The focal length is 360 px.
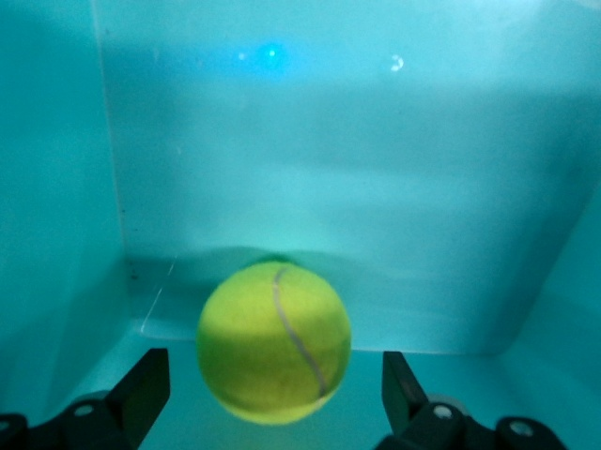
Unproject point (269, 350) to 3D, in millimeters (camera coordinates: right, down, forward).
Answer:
(-14, 53, 155)

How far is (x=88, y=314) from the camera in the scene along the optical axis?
0.161 m

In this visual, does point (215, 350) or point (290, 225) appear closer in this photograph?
point (215, 350)

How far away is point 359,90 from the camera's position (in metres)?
0.152

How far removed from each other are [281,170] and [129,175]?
2.72 inches

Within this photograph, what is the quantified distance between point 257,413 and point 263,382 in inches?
0.57

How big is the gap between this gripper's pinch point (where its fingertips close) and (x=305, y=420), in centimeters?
4.3

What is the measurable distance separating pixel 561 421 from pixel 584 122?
0.147 meters

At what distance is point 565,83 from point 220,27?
0.481 ft

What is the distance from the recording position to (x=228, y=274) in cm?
19.2

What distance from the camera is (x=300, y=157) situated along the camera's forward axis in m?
0.164

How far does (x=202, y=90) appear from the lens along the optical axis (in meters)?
0.149

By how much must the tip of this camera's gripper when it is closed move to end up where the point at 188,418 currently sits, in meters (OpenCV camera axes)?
(-0.045, 0.034, 0.011)

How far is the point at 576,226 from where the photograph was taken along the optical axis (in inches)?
7.36

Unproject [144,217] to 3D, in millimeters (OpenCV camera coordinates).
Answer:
(-76, -4, 174)

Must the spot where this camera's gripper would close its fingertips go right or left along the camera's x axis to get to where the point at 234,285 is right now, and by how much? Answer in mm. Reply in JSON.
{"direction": "left", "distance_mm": 21}

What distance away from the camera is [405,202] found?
178 mm

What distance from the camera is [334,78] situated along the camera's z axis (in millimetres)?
149

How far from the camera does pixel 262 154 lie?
16.2 centimetres

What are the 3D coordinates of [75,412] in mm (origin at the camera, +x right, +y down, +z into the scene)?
(-65, 53, 103)

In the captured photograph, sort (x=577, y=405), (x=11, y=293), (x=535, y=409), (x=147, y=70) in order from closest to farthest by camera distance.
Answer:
(x=11, y=293), (x=147, y=70), (x=577, y=405), (x=535, y=409)

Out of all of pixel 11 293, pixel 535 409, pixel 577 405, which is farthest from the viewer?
pixel 535 409

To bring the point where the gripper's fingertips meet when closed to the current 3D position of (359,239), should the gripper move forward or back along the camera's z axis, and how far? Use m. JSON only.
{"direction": "forward", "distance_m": 0.022}

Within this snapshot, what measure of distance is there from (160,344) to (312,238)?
0.108m

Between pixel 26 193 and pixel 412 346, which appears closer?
pixel 26 193

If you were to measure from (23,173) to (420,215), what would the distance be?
6.38 inches

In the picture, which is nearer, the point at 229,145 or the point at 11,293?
the point at 11,293
